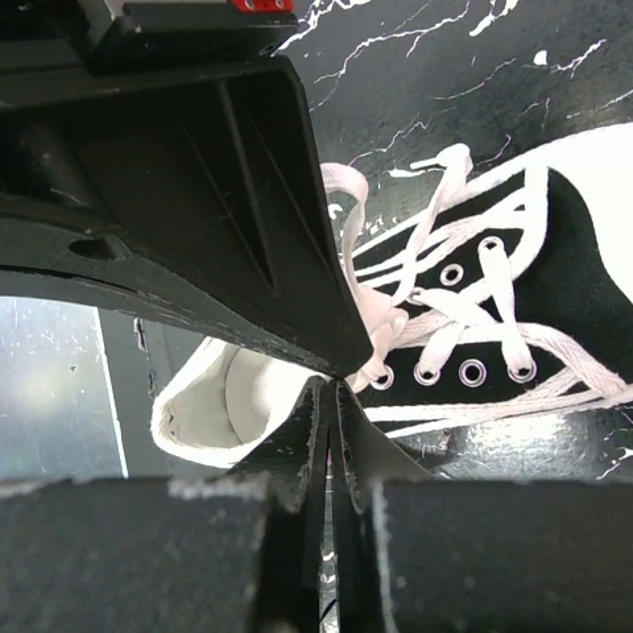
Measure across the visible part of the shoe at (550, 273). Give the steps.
Actual size ≈ 8.7 cm
Endpoints: (535, 150), (568, 410)
Size in the image = √((568 − 535)² + (410 − 150)²) = 262 px
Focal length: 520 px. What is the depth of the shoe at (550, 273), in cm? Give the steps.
Depth = focal length × actual size / size in the image = 520 × 8.7 / 262 = 17.3 cm
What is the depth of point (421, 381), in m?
0.171
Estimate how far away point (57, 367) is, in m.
0.467
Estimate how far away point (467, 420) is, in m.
0.170
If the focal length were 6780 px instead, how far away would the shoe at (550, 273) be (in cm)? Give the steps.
Depth = focal length × actual size / size in the image = 6780 × 8.7 / 262 = 225.1 cm
